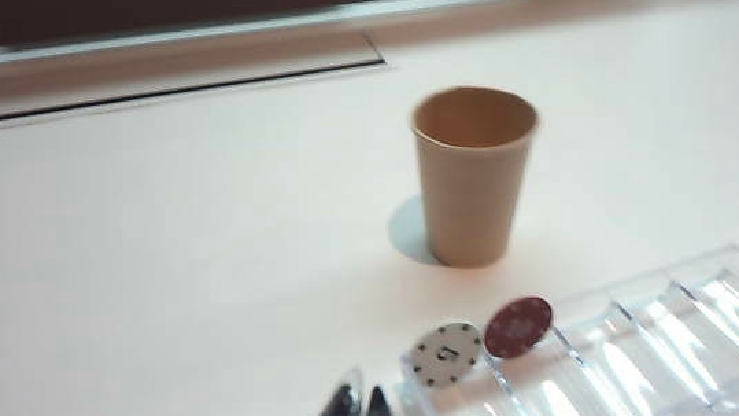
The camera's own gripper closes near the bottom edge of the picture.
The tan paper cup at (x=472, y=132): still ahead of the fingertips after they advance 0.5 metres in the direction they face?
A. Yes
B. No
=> B
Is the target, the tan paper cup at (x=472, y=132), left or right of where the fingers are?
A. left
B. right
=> B
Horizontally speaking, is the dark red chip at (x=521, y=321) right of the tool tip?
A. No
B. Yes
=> B
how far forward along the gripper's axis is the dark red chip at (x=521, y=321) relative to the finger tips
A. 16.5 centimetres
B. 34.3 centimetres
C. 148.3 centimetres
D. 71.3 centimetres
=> A
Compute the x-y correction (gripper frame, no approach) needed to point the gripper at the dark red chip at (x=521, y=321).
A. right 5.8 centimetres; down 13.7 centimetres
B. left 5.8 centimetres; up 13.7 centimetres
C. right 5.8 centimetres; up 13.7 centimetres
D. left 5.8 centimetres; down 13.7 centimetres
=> A
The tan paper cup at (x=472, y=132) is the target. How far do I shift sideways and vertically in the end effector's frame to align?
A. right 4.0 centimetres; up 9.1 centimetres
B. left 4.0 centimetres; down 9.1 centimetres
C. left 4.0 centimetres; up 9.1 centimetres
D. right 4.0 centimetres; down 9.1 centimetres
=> D
